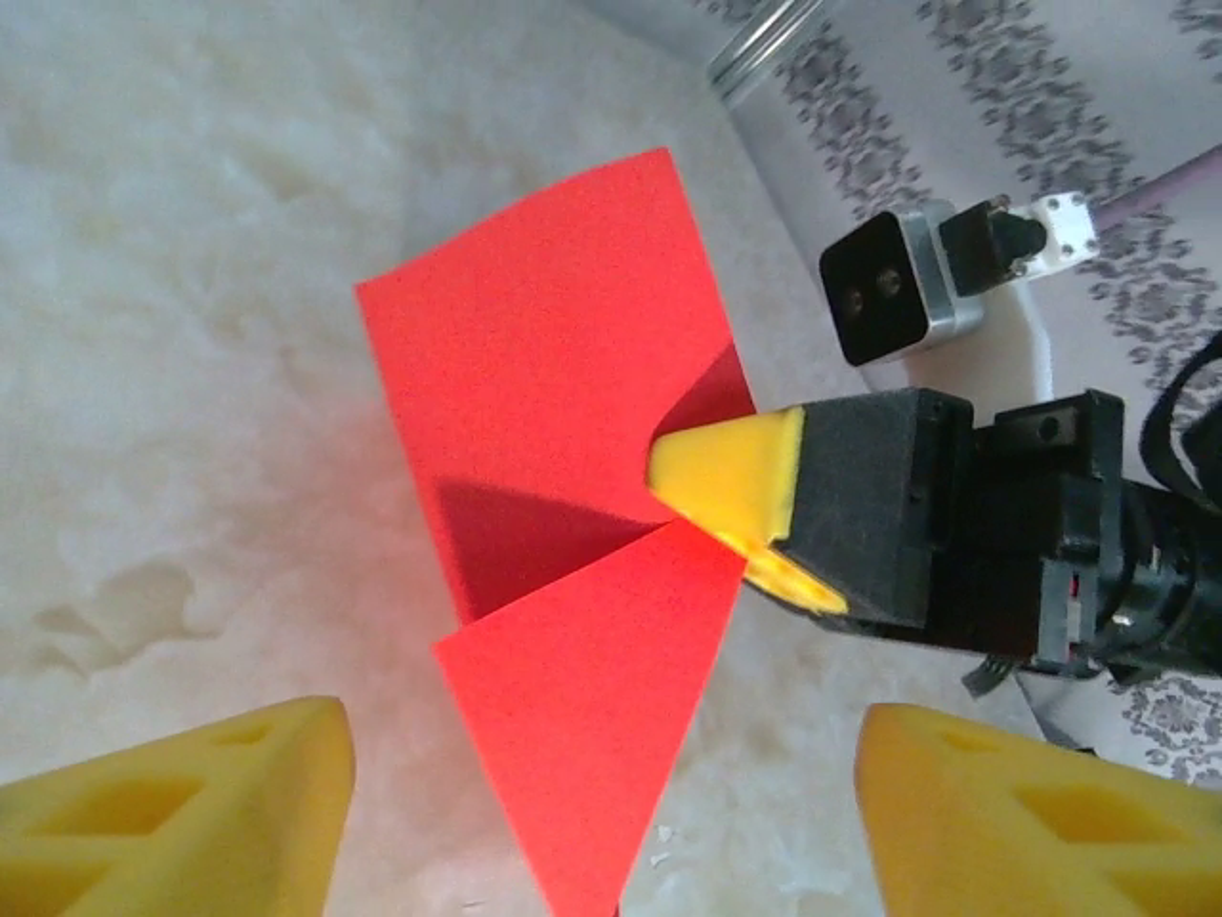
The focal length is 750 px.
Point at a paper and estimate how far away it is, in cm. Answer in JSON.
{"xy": [558, 339], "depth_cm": 19.3}
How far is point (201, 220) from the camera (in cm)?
28.2
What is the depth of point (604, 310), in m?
0.20
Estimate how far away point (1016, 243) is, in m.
0.21
